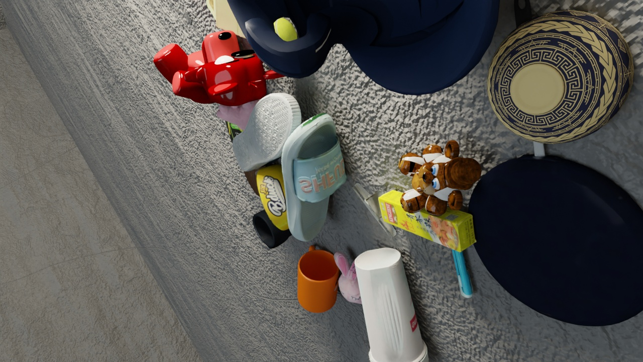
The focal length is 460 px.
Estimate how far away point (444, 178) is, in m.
0.503
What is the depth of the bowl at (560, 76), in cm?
38.7
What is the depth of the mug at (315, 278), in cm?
89.3
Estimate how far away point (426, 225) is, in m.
0.588
